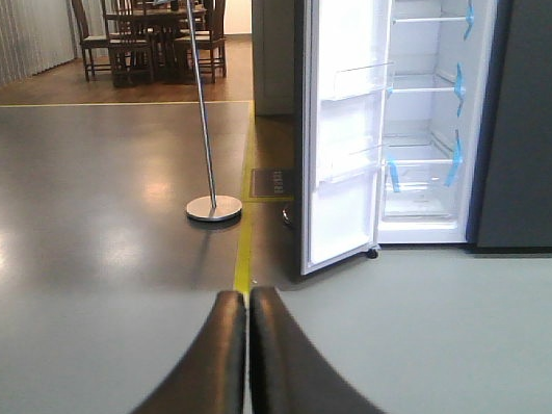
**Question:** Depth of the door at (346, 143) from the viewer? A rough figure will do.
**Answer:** 6 feet

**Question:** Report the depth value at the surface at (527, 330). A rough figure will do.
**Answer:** 5 feet

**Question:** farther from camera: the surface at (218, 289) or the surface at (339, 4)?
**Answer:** The surface at (218, 289)

